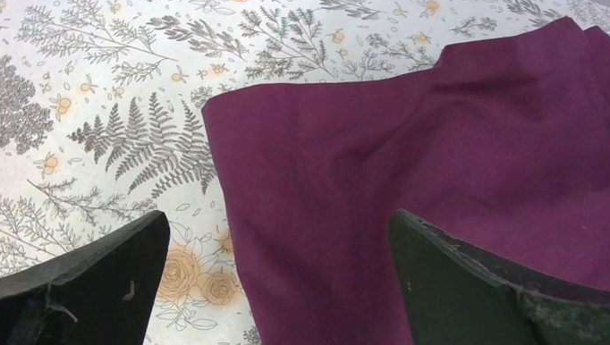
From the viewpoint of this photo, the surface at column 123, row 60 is 37.3 centimetres away.
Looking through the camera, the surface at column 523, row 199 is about 29.9 centimetres away.
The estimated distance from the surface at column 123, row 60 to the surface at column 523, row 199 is 37.6 centimetres.
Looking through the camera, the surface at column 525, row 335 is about 6.9 centimetres away.
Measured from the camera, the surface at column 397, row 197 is 29.5 centimetres away.
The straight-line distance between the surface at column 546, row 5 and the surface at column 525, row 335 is 49.5 centimetres.
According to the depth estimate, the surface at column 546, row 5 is 44.9 centimetres from the camera.
